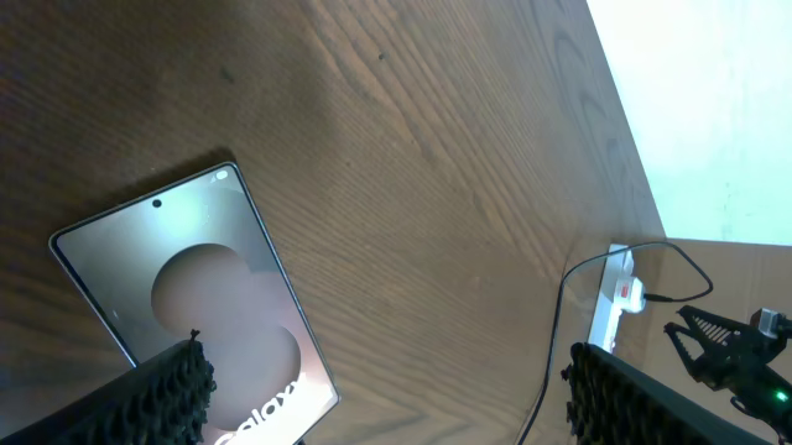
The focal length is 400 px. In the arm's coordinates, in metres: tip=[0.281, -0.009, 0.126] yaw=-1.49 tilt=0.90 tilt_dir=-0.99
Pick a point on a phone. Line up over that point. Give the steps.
Phone: at (171, 265)
Going straight down, the gripper lands at: (189, 282)
Error right in the image ≈ -0.006 m
Error up in the image ≈ 0.009 m
Image right, in the arm's axes = (cos(yaw), sin(yaw)) = (cos(-1.49), sin(-1.49)) = (0.081, -0.997)
Image up, in the arm's axes = (-sin(yaw), cos(yaw)) = (0.997, 0.081)
Move = error right * image right + error up * image up = -0.006 * (0.081, -0.997) + 0.009 * (0.997, 0.081) = (0.008, 0.007) m
Target = tip + move = (0.281, -0.009) + (0.008, 0.007) = (0.289, -0.002) m
Length of the move = sqrt(0.008^2 + 0.007^2) = 0.011 m
Lined up before moving (within 0.02 m)? 0.011 < 0.02, so yes
